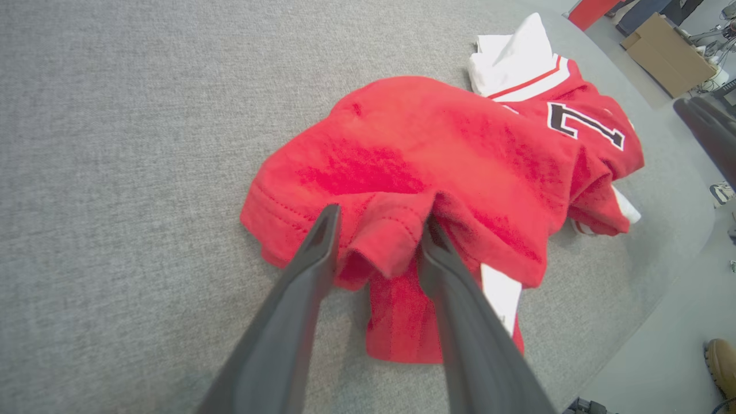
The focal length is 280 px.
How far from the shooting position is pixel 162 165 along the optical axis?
0.127 m

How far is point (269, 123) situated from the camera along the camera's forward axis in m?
0.156

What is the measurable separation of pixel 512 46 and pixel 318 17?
162 mm

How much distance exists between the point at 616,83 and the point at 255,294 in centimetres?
58.1

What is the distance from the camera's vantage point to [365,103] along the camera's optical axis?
13.8cm

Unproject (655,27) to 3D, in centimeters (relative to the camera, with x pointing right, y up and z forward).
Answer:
(210.1, 124.1, 190.7)

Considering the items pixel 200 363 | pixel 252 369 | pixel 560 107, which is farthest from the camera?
pixel 560 107

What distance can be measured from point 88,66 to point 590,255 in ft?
1.142

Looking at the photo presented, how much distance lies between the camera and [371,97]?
5.56 inches

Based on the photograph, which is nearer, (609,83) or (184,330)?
(184,330)

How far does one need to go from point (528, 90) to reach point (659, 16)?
9.353 ft

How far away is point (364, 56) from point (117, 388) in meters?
0.226

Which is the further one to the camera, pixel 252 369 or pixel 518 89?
pixel 518 89

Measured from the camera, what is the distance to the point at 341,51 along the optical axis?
7.99 inches

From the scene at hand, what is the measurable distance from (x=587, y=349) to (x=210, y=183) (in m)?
0.265

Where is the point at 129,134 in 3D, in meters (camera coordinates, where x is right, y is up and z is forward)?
(-0.111, 0.030, 0.127)

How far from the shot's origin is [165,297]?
0.357 feet

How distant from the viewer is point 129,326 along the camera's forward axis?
10.1cm

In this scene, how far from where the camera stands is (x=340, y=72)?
193 millimetres

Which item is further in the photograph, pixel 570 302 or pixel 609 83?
pixel 609 83

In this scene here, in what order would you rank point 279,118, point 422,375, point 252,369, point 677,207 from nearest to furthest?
1. point 252,369
2. point 422,375
3. point 279,118
4. point 677,207

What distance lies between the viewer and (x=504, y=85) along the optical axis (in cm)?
21.2

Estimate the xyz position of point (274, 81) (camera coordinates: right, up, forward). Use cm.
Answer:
(-5.6, 7.1, 17.0)
